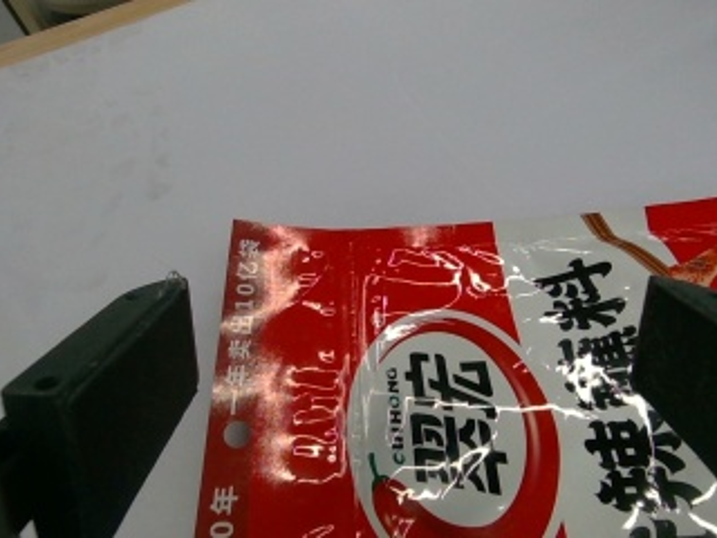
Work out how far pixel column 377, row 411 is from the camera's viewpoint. The z-distance from the camera to pixel column 377, row 411 is 154 millimetres.
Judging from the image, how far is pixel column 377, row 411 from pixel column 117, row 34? The actual distance between pixel column 377, row 411 and pixel column 117, row 34 is close to 324 millimetres.
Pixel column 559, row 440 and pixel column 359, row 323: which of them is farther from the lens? Of pixel column 559, row 440 and pixel column 359, row 323, the one sitting further away is pixel column 359, row 323.
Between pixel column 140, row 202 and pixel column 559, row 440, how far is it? The distance of pixel column 559, row 440 from pixel column 140, row 202 is about 205 millimetres.
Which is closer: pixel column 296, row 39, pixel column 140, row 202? When pixel column 296, row 39 and pixel column 140, row 202 are compared by distance to the camera, the closer is pixel column 140, row 202.
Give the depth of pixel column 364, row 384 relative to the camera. In camera coordinates, pixel column 364, row 384 has a depth of 160 millimetres.
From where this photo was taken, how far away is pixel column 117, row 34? The camera is separated from pixel column 117, row 34 by 335 millimetres.
